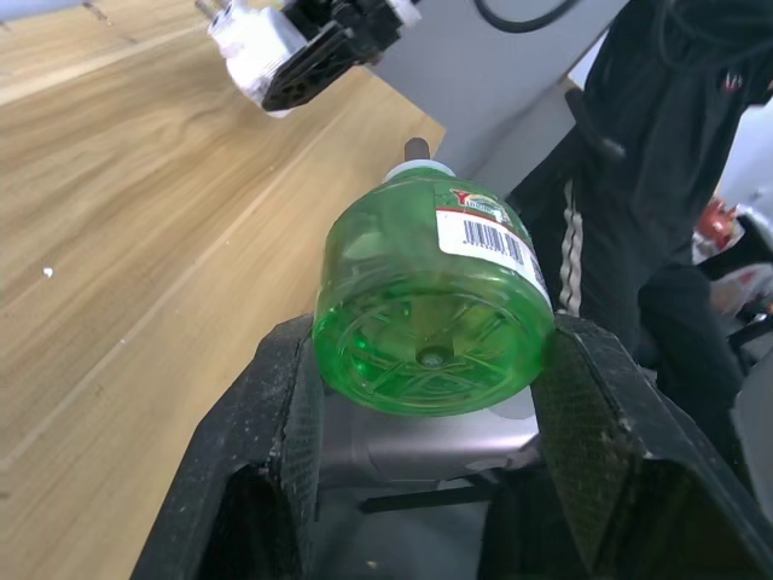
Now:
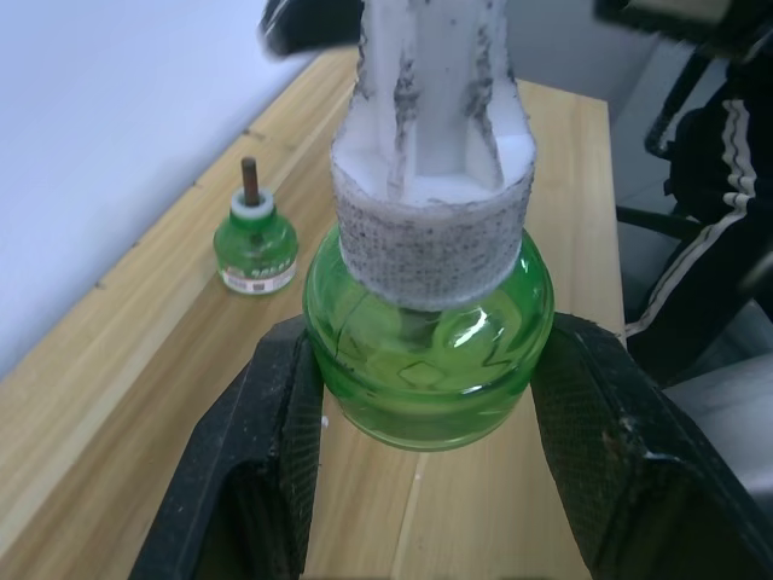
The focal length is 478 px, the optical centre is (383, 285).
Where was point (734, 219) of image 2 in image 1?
hidden
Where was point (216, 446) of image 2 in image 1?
on the gripper
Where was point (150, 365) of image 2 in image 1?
out of view
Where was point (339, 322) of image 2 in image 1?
moved
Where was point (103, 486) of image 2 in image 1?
out of view
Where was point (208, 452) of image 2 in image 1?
on the gripper
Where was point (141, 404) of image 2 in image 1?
out of view
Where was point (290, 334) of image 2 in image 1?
on the gripper
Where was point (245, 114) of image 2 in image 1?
out of view
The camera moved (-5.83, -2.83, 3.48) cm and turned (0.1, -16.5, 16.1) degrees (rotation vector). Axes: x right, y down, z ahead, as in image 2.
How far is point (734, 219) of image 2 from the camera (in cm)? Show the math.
Same point in image 1: hidden, so can't triangulate
Estimated depth ≈ 73.8 cm
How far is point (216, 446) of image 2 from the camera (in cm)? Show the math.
Same point in image 1: it moves with the camera, so can't triangulate
Estimated depth ≈ 6.1 cm
